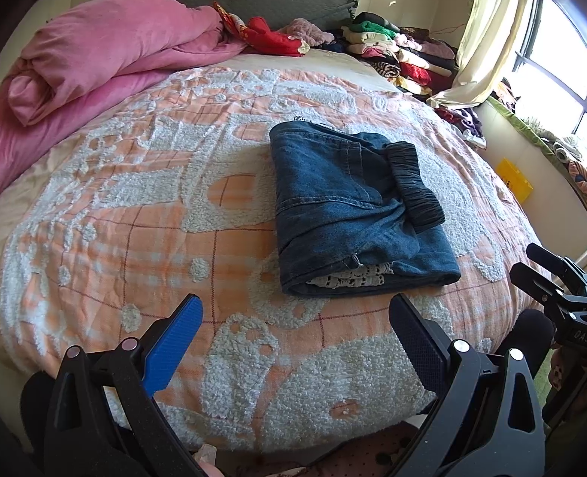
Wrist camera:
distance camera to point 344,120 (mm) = 366
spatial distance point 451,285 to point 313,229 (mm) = 174
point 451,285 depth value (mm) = 202
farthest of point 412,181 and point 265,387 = point 412,181
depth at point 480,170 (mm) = 387
